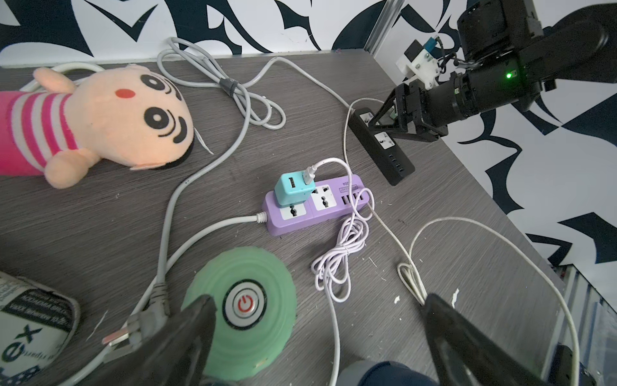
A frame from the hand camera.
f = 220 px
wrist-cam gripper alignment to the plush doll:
7.3 in to the left; 1.9 in up.
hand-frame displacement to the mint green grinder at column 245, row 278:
1.9 in to the left; 1.4 in down; 1.8 in forward.
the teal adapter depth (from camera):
9.7 in.
